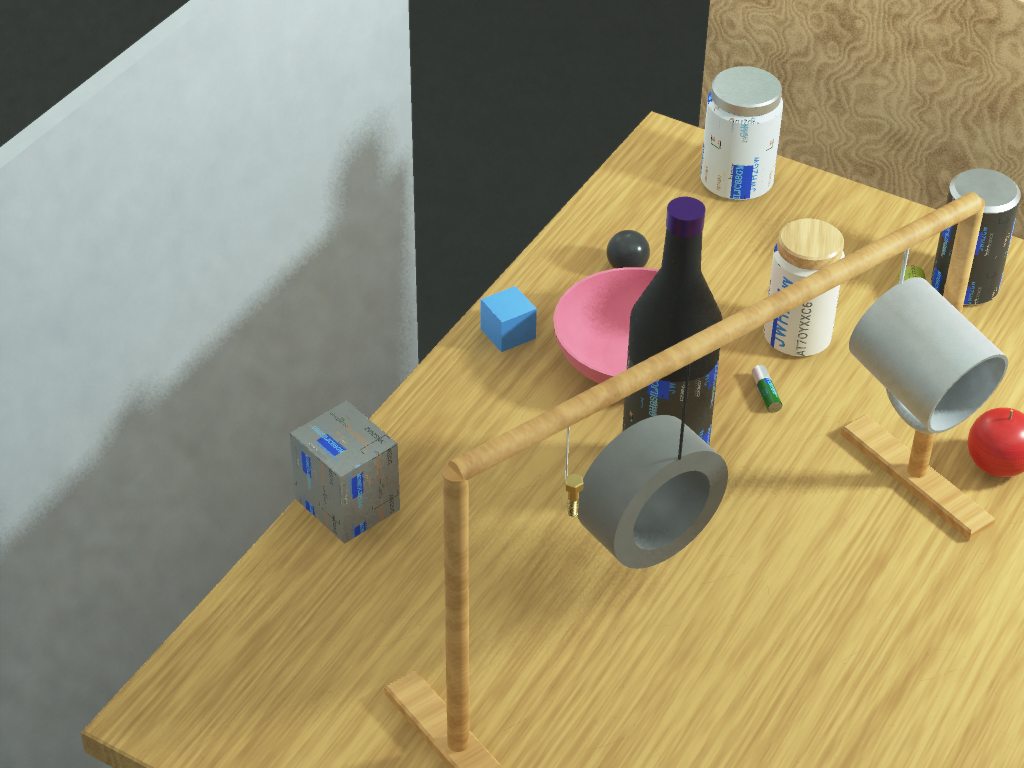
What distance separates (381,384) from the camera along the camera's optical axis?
261.0 centimetres

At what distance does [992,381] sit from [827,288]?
0.605 ft

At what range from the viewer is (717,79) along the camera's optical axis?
203.5 cm

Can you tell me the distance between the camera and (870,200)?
6.861 ft

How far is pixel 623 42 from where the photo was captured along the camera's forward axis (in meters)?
3.594

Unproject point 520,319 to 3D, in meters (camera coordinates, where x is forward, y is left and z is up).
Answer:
(1.902, -0.008, 0.060)

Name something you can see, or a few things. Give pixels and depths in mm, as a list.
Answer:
- mug (927,356): 1555 mm
- box (345,471): 1687 mm

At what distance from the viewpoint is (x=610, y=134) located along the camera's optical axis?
339.6 centimetres

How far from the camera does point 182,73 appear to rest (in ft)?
6.427

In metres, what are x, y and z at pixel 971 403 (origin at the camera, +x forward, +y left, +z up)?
(1.612, -0.363, -0.015)

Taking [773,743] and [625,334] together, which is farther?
[625,334]

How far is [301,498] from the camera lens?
5.790 ft

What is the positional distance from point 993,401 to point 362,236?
843 mm

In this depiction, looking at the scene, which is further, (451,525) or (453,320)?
(453,320)

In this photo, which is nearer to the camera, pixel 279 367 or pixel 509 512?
pixel 509 512

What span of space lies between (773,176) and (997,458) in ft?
1.477

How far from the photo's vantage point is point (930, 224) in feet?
5.105

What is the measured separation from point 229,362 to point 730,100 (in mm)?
630
